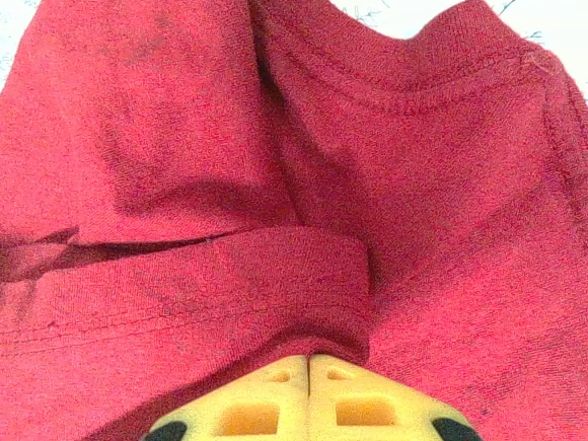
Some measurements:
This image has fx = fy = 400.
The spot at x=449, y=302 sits 12.3 cm from the camera.
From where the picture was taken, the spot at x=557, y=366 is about 12.0 cm away.
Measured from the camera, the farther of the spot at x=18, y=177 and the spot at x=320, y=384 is the spot at x=18, y=177.
